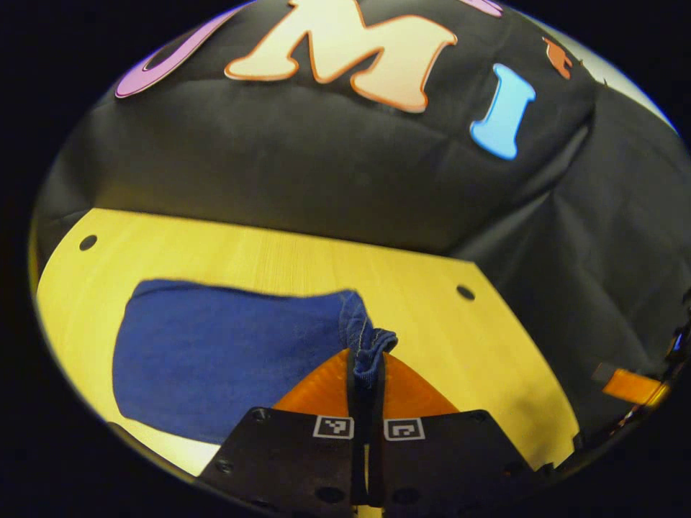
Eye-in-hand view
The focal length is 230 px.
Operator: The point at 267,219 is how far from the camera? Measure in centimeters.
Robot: 42.6
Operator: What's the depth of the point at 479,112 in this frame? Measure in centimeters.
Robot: 28.7
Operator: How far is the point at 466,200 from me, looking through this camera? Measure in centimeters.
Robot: 43.1
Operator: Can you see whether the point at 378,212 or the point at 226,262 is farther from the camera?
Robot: point at 378,212
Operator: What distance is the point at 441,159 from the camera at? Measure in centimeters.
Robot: 36.1
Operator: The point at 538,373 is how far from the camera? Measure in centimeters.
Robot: 30.7
